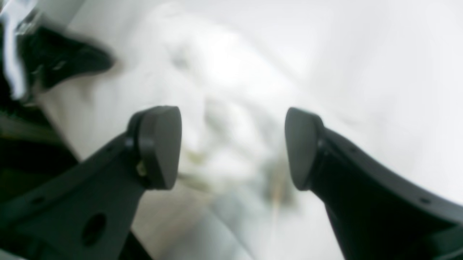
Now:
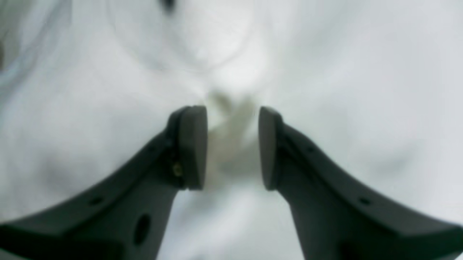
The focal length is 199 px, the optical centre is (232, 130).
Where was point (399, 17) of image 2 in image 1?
out of view
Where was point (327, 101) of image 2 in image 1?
[399, 26]
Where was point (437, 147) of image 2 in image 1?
out of view
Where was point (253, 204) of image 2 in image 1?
[360, 111]
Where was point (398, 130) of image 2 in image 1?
out of view
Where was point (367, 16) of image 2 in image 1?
out of view
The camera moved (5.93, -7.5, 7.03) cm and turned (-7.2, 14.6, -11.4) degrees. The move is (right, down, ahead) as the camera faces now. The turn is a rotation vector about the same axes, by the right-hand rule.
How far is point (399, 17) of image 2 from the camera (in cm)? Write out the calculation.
Match in image 1: out of view, so can't triangulate
Depth by eye ≈ 14.1 cm
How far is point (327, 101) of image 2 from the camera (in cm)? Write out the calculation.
Match in image 1: (399, 26)
Lens distortion: small
With the camera's turn undone = (399, 26) rotated by (7.2, -14.6, 11.4) degrees = (350, 41)
Shift in y = 41 - 101 = -60 px
Pixels from centre = 41 - 130 = -89 px
Depth = (focal length · move down - pixels from centre · move ahead) / shift = (199 · (-7.5) - (-89) · 7.03) / (-60) = (-1492.5 - (-625.67)) / (-60) = -866.83 / (-60) = 14.4 cm
